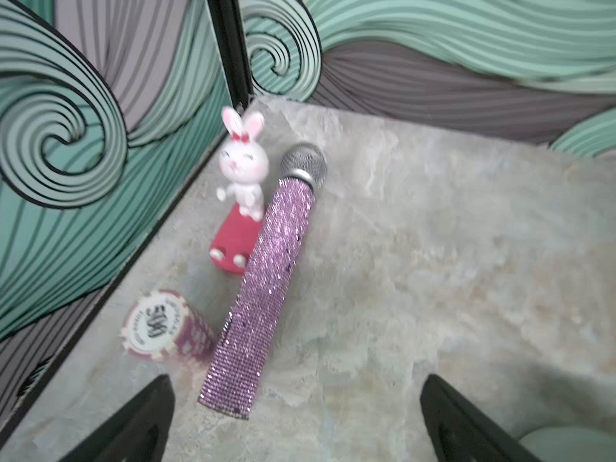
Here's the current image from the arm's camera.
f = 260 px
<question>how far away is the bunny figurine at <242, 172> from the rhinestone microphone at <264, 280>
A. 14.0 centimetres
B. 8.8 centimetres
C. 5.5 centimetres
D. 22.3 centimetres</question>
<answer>B</answer>
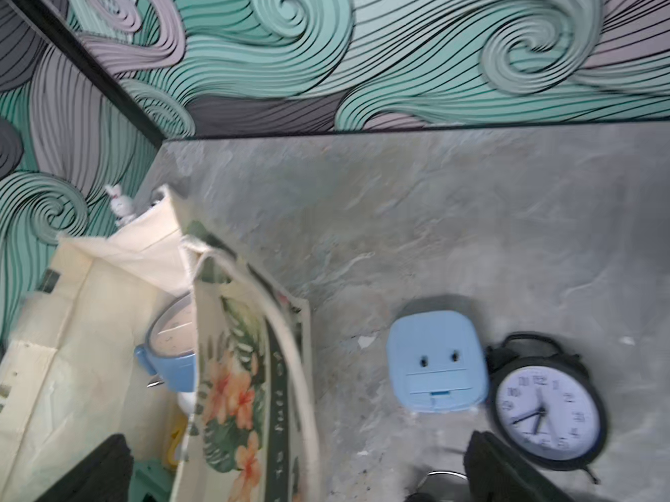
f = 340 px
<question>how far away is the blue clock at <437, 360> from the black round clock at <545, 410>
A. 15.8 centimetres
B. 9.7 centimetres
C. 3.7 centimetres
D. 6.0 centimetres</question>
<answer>B</answer>
